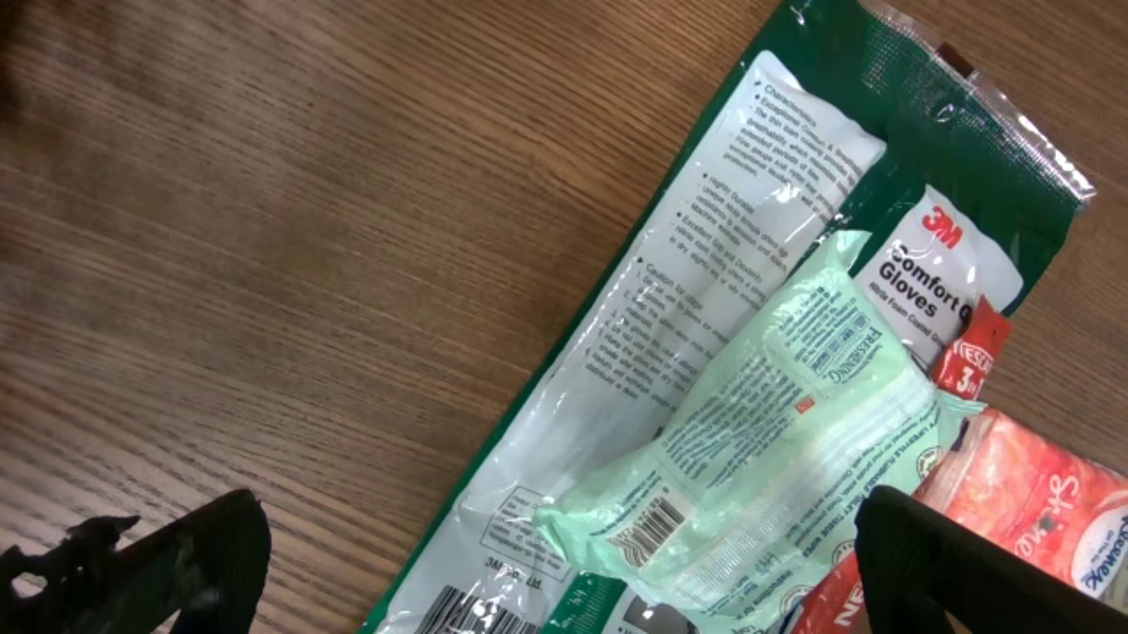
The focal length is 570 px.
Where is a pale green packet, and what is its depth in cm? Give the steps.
Location: (711, 518)
Edge pixels: (632, 588), (898, 341)
Size in the image = sqrt((898 - 632)^2 + (588 - 341)^2) = 363 px
Actual size: about 10.6 cm
Distance from the camera = focal length * actual size / size in the image = 570 * 10.6 / 363 = 16.6 cm
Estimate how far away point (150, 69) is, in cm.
16.7
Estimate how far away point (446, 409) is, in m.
0.19
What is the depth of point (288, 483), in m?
0.18
